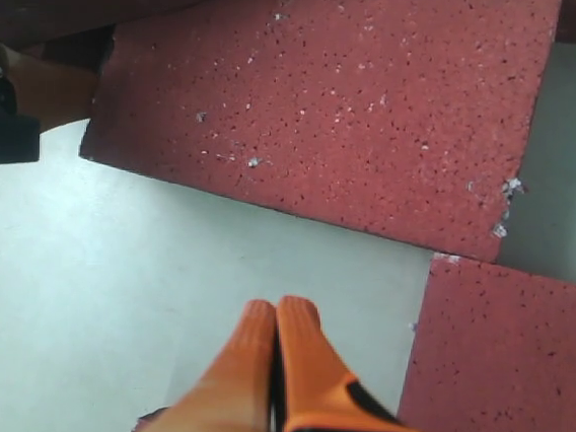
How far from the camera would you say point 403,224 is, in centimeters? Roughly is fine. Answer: roughly 22cm
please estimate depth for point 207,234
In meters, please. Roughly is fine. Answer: roughly 0.31m
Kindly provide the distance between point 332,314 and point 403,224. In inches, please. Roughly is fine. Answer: roughly 3in
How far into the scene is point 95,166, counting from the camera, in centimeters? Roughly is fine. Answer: roughly 35cm
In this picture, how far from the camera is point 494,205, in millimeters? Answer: roughly 213mm
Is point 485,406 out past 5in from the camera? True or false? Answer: true
